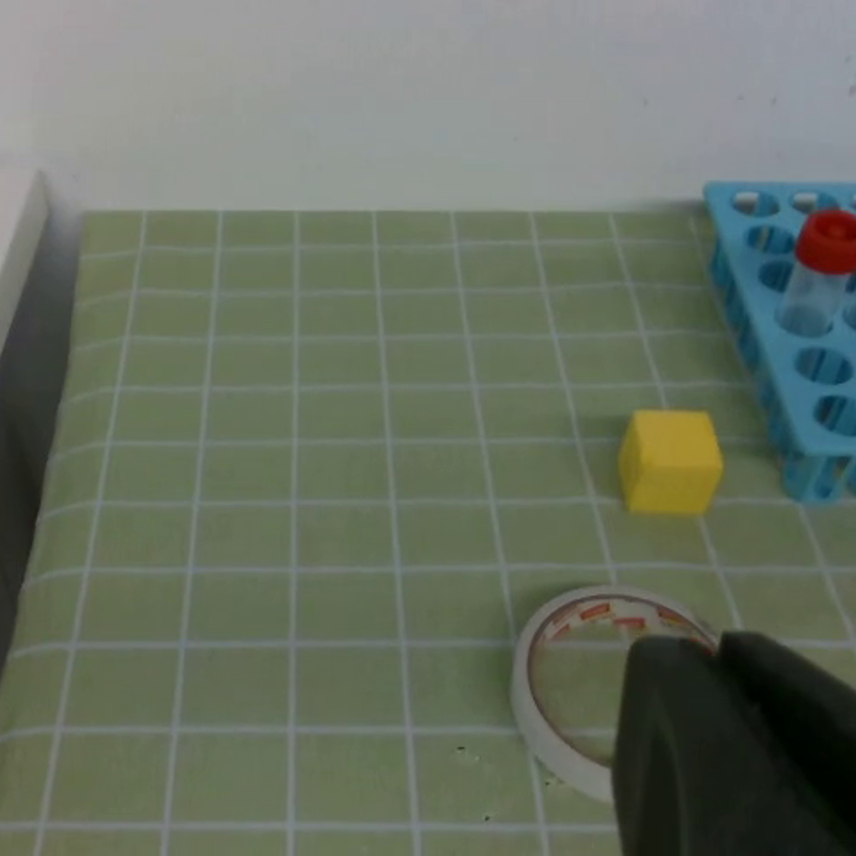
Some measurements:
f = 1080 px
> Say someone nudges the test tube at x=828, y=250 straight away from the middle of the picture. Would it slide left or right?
right
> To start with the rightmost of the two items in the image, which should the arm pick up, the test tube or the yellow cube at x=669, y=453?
the test tube
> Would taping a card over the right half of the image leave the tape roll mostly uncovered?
no
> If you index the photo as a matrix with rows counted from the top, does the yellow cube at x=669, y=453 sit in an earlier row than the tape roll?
yes
